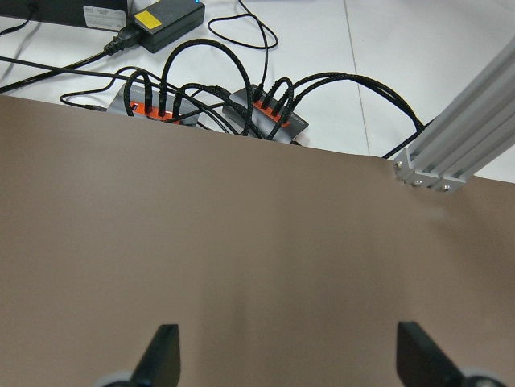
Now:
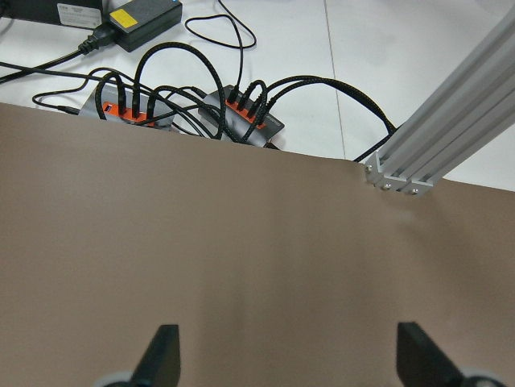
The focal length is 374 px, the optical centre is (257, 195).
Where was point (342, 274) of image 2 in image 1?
[374, 271]
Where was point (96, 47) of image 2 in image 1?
[121, 49]
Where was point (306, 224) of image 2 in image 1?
[337, 221]
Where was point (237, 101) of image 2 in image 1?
[261, 100]
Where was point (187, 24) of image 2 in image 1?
[210, 25]
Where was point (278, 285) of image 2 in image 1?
[310, 282]
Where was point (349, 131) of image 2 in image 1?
[374, 129]
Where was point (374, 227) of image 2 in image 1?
[405, 225]
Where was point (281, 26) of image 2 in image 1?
[302, 26]
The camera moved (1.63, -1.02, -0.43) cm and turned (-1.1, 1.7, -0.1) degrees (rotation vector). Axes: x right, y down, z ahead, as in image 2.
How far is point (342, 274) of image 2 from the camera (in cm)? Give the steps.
In image 1: (374, 271)
Lens distortion: small
Without the rotation = (374, 271) rotated by (1.1, -1.7, 0.1) degrees = (361, 263)
Disparity in x = 361 − 342 = 19 px
Pixels from centre = 361 − 257 = 104 px
Depth = (focal length × move right − pixels from centre × move ahead) ÷ disparity = (374 × 1.63 − 104 × (-0.43)) ÷ 19 = (609.62 − (-44.72)) ÷ 19 = 654.34 ÷ 19 = 34.4 cm
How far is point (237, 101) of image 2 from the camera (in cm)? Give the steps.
In image 1: (261, 100)
Lens distortion: small
Without the rotation = (261, 100) rotated by (1.1, -1.7, 0.1) degrees = (250, 92)
Disparity in x = 250 − 237 = 13 px
Pixels from centre = 250 − 257 = -7 px
Depth = (focal length × move right − pixels from centre × move ahead) ÷ disparity = (374 × 1.63 − (-7) × (-0.43)) ÷ 13 = (609.62 − 3.01) ÷ 13 = 606.61 ÷ 13 = 46.7 cm
